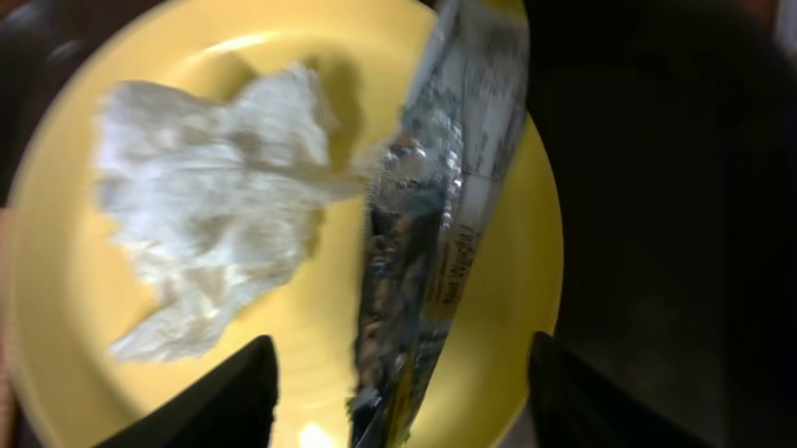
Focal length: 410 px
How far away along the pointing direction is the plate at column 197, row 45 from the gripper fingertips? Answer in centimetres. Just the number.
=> 8.4
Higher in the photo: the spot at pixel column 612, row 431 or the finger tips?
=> The finger tips
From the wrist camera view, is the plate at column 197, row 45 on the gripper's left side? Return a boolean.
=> True
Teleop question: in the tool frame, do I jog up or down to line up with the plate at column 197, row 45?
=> up
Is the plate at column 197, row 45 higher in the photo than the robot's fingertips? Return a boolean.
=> True
